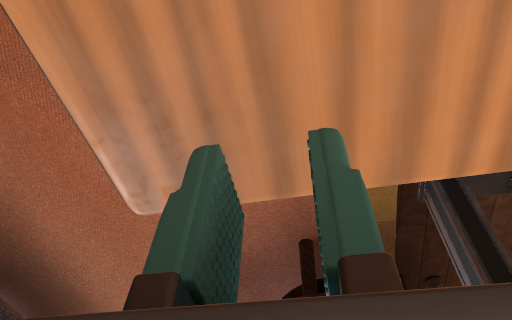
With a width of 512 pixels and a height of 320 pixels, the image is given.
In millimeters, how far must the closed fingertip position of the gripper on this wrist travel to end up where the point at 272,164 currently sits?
191

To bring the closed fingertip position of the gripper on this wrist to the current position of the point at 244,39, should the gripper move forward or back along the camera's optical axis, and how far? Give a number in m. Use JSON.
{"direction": "forward", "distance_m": 0.120}

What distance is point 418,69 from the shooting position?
0.851 ft

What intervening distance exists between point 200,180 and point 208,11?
17.0 cm

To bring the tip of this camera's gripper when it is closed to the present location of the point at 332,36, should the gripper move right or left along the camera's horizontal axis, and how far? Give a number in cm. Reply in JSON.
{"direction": "right", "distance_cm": 4.6}

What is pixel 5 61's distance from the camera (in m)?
1.132

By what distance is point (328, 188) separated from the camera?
0.094m

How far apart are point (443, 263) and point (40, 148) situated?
6.047ft

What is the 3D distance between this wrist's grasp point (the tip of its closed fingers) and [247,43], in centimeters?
15.1

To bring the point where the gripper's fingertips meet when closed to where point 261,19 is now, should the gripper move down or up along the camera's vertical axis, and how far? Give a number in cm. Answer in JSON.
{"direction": "up", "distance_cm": 10.1}

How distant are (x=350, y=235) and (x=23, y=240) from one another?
2025 mm

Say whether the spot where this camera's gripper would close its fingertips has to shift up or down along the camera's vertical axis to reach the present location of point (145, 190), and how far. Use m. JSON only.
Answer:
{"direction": "down", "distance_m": 0.023}

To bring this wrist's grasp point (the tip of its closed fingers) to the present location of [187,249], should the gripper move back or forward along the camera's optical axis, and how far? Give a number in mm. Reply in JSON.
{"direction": "back", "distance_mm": 43}

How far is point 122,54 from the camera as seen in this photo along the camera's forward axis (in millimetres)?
262

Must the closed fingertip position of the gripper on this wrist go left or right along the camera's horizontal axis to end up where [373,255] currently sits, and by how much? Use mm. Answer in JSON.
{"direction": "right", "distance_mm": 18}

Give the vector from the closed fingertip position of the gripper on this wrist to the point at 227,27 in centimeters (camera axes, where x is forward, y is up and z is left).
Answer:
(11.5, 9.7, 2.6)

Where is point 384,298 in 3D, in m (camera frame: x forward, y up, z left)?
(0.062, -0.024, -0.022)

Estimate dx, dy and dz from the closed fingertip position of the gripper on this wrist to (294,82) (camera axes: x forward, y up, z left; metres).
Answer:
(0.139, 0.065, -0.023)

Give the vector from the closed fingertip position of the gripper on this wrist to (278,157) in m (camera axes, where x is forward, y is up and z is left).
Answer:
(0.185, 0.009, -0.014)

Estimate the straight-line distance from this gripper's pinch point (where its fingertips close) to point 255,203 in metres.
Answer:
1.371
